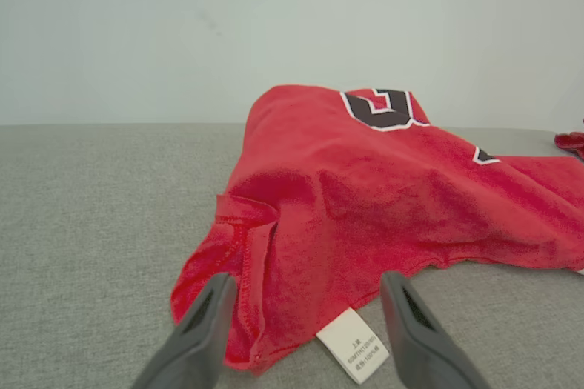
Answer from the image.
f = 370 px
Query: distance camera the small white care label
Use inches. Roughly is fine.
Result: 7
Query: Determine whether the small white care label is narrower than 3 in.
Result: yes
